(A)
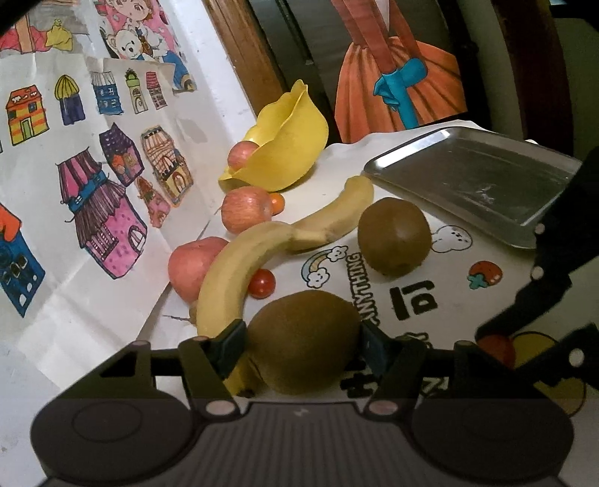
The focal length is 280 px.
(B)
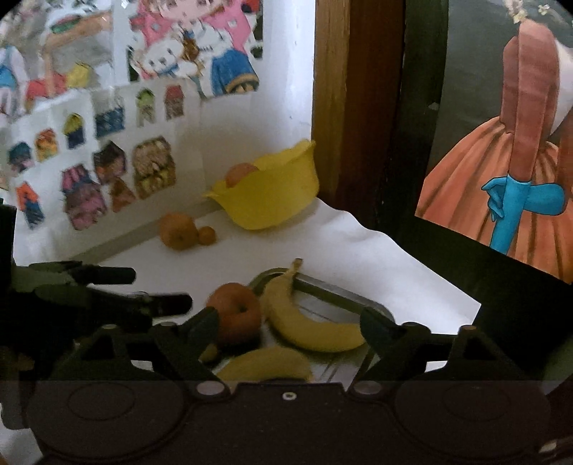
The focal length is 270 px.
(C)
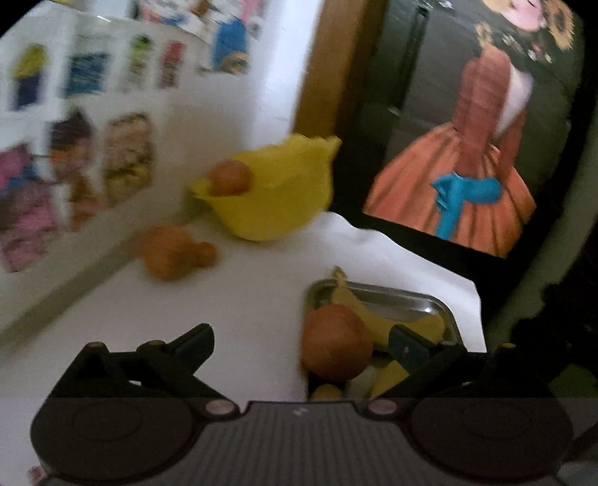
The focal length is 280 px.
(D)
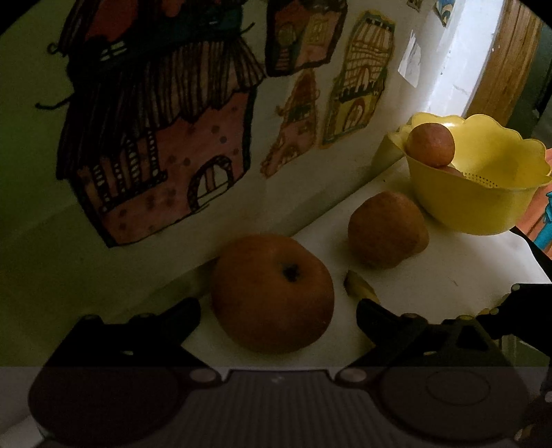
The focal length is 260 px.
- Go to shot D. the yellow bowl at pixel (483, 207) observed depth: 187mm
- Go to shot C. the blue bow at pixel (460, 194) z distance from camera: 717mm
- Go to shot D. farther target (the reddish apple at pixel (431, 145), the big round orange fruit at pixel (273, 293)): the reddish apple
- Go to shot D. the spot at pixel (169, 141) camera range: 79mm
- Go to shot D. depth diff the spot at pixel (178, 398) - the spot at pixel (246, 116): -49mm
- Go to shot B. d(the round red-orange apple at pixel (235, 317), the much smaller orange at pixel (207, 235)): 212mm
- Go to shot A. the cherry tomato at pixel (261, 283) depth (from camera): 232mm
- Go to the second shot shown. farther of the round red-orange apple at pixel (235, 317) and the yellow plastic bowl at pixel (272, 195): the yellow plastic bowl
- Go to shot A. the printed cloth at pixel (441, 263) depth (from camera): 195mm
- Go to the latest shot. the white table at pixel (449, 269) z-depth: 229mm
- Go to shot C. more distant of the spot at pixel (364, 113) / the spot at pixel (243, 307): the spot at pixel (364, 113)
